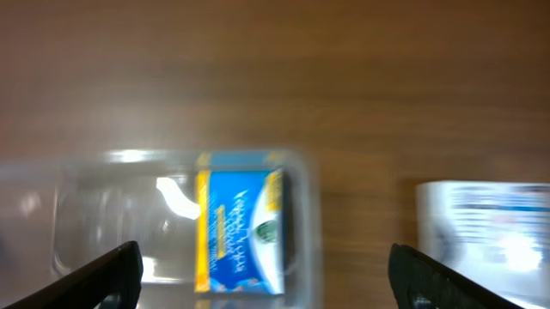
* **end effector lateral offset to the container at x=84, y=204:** Left by 0.222 metres
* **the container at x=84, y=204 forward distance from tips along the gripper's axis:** 0.196 metres
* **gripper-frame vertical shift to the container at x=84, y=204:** Down by 0.118 metres
